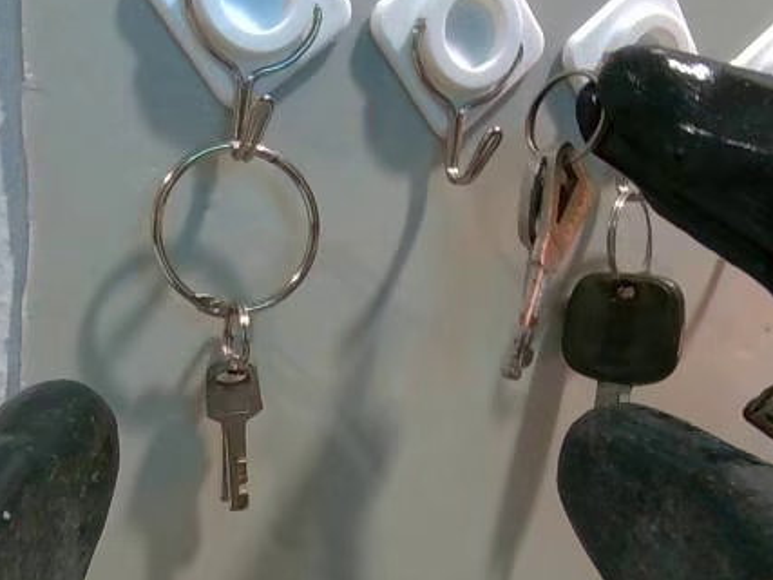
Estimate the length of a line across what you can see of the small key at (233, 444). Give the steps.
True span ≈ 3.7 cm
Opposite edges: (233, 370), (233, 510)
Apparent span = 510 − 370 = 140 px
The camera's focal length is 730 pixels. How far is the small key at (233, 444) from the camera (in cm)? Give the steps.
Distance from the camera = focal length × true span / apparent span = 730 × 3.7 / 140 = 19.3 cm
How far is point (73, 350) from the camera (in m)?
0.181
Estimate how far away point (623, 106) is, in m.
0.157
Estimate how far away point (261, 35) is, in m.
0.169
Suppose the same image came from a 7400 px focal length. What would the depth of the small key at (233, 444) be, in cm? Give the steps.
Distance from the camera = focal length × true span / apparent span = 7400 × 3.7 / 140 = 195.6 cm
